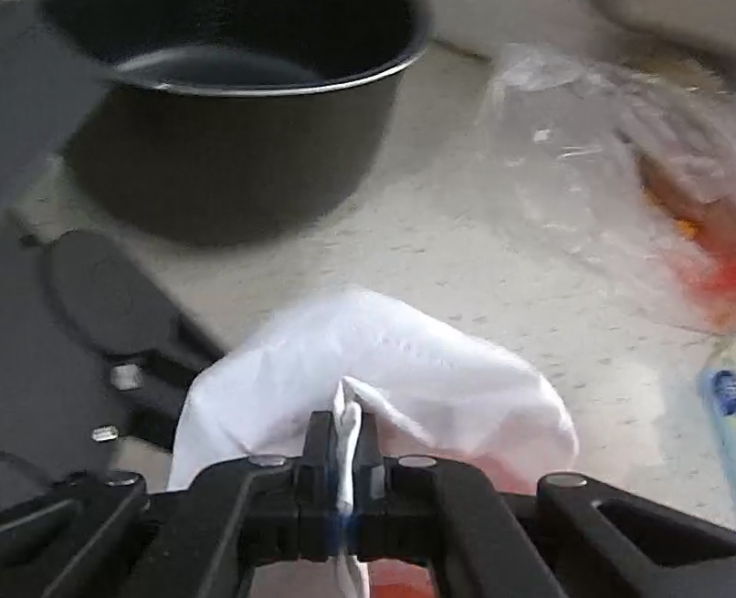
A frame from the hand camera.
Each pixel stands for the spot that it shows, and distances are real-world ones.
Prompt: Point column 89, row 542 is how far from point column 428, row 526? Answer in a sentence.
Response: That's roughly 47 mm.

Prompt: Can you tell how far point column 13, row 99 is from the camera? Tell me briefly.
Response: 109 mm from the camera.

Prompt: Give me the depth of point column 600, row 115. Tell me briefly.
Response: Around 383 mm.

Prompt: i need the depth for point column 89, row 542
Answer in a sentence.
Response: The camera is 70 mm from point column 89, row 542.

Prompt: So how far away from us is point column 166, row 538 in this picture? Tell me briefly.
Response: 73 mm or so.

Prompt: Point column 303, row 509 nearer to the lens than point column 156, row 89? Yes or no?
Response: Yes.

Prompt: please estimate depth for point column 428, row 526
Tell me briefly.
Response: 94 mm, roughly.

